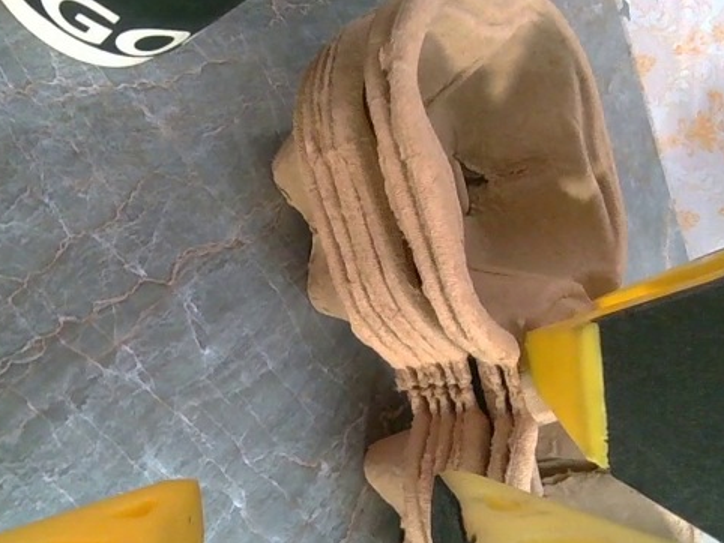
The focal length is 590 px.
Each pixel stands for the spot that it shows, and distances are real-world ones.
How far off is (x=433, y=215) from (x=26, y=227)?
102mm

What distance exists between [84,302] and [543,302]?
0.418 ft

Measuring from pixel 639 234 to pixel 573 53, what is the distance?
0.905 ft

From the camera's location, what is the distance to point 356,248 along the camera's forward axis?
0.507ft

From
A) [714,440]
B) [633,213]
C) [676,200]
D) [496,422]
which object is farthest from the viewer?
[676,200]

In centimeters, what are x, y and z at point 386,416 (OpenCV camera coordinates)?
(0.9, 5.5, 22.5)

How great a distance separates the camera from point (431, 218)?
135mm

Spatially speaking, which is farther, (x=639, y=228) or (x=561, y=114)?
(x=639, y=228)

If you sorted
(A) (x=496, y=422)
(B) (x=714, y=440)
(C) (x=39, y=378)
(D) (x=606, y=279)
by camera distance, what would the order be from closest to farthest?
(B) (x=714, y=440) → (C) (x=39, y=378) → (A) (x=496, y=422) → (D) (x=606, y=279)

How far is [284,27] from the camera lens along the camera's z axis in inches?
8.81

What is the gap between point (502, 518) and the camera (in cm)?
7.6

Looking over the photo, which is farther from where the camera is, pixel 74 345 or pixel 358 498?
pixel 358 498

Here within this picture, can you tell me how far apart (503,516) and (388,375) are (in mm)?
154

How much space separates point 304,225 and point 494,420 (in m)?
0.094

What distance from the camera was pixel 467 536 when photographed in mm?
73

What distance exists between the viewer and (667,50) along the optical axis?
530mm

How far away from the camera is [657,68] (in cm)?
53.8

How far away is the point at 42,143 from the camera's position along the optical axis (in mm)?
151

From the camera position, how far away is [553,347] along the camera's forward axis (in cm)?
14.7

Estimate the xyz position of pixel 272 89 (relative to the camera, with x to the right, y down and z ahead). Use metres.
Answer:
(-0.033, -0.066, 0.214)

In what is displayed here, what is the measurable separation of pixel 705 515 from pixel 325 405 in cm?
11.6

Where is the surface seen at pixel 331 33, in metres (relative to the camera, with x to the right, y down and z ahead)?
(-0.013, -0.097, 0.242)

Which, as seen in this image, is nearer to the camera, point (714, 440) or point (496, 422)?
point (714, 440)
